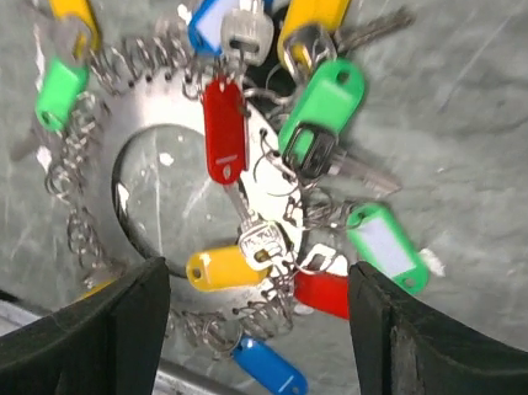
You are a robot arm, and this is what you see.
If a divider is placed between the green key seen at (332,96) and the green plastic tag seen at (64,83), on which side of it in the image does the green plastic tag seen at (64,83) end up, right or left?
Left.
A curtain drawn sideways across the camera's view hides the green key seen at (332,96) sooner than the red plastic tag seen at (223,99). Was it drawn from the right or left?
Right.
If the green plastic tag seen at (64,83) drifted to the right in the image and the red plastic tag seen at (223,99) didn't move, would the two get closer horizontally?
Yes.
